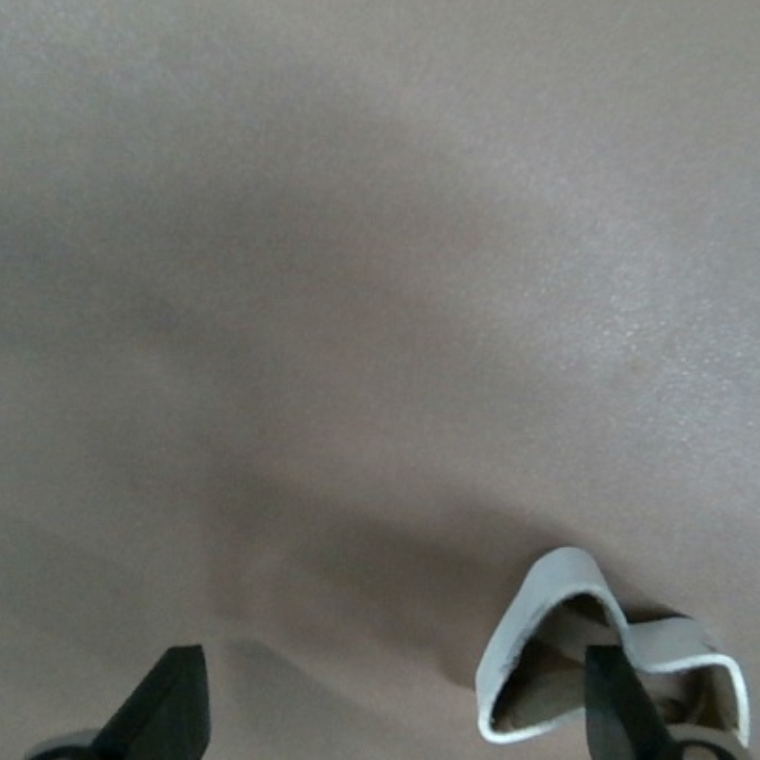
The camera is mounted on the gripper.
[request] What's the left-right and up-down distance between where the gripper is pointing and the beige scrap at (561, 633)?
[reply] Right by 3.6 centimeters; up by 1.1 centimeters
